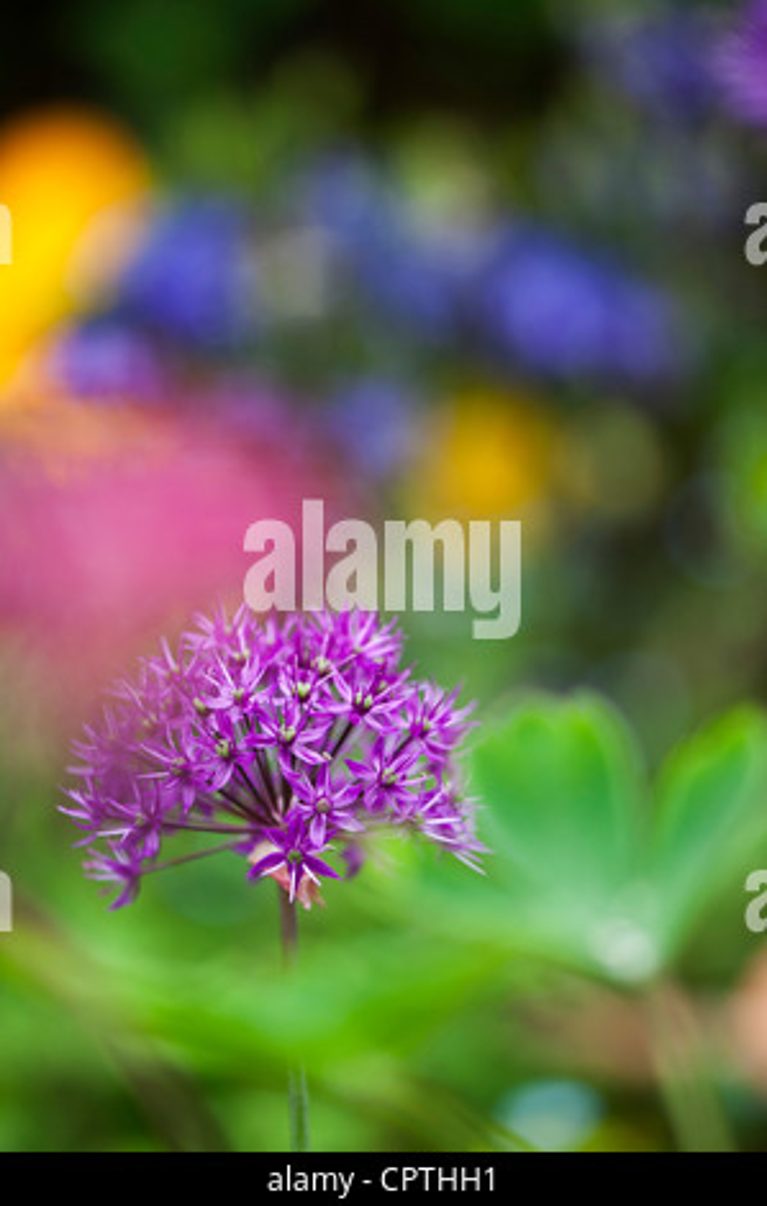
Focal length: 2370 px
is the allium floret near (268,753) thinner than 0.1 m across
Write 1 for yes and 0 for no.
1

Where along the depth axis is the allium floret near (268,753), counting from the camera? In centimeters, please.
~38.6 cm

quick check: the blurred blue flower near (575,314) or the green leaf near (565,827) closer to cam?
The green leaf

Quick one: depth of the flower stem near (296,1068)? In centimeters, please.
~39.8 cm

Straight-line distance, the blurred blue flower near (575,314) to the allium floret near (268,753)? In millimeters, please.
~605 mm

